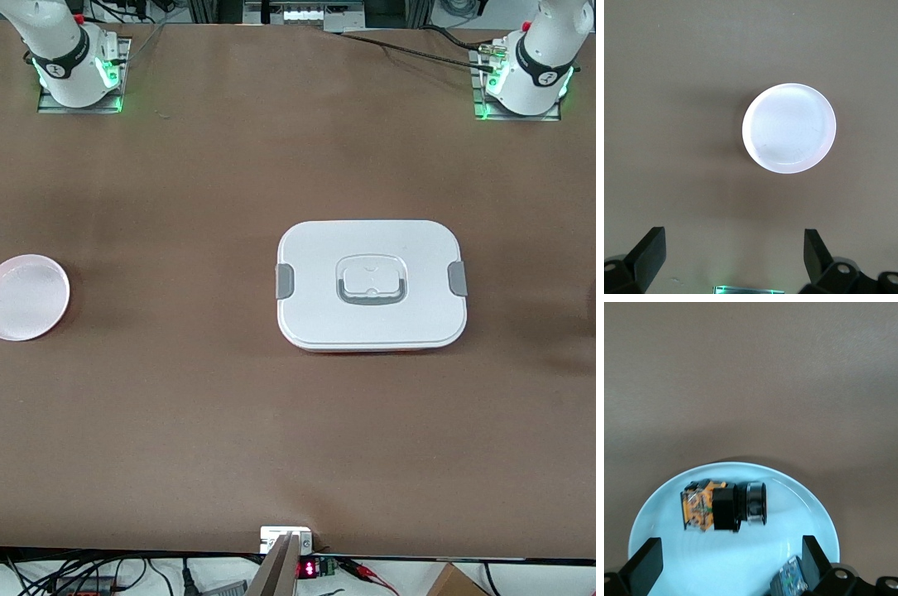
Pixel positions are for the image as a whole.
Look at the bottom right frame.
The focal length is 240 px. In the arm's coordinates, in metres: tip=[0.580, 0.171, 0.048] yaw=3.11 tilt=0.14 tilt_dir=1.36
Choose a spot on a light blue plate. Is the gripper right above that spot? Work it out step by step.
Light blue plate: pixel (753, 565)
Spot straight below the gripper: (736, 524)
Offset right in the image ≈ 0.013 m
Offset up in the image ≈ -0.062 m
Image right, in the arm's axes = (cos(yaw), sin(yaw)) = (cos(3.11), sin(3.11)) = (-1.000, 0.032)
Image up, in the arm's axes = (-sin(yaw), cos(yaw)) = (-0.032, -1.000)
Move = offset right × image right + offset up × image up = 0.013 × (-1.000, 0.032) + (-0.062) × (-0.032, -1.000) = (-0.011, 0.062) m
Goal = tip + move = (0.580, 0.171) + (-0.011, 0.062) = (0.569, 0.233) m
Distance to move = √((-0.011)² + 0.062²) = 0.063 m
Lined up (within 0.02 m)? 0.063 ≥ 0.02, so no
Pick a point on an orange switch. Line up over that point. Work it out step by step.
Orange switch: pixel (723, 506)
Spot straight below the gripper: (736, 524)
Offset right in the image ≈ -0.010 m
Offset up in the image ≈ 0.016 m
Image right, in the arm's axes = (cos(yaw), sin(yaw)) = (cos(3.11), sin(3.11)) = (-1.000, 0.032)
Image up, in the arm's axes = (-sin(yaw), cos(yaw)) = (-0.032, -1.000)
Move = offset right × image right + offset up × image up = -0.010 × (-1.000, 0.032) + 0.016 × (-0.032, -1.000) = (0.009, -0.016) m
Goal = tip + move = (0.580, 0.171) + (0.009, -0.016) = (0.589, 0.155) m
Distance to move = √(0.009² + (-0.016)²) = 0.018 m
Lined up to begin with (within 0.02 m)? 0.018 < 0.02, so yes
